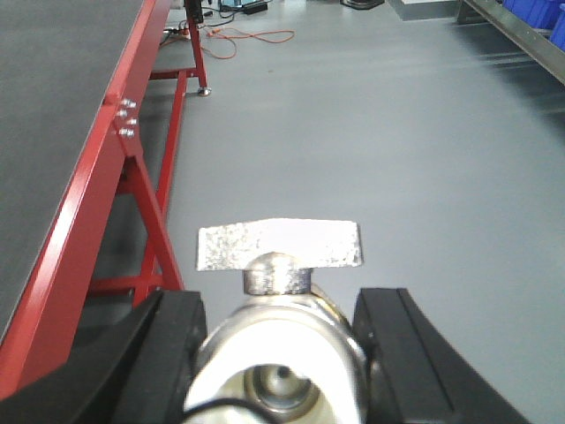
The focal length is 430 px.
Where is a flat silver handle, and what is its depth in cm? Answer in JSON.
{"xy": [279, 246], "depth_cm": 14.7}
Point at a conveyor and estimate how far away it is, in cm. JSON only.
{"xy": [53, 106], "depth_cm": 87.5}
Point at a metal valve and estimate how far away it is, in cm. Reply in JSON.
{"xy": [279, 353], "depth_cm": 10.3}
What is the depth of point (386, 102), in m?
2.152
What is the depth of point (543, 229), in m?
1.511
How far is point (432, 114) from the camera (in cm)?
205.9
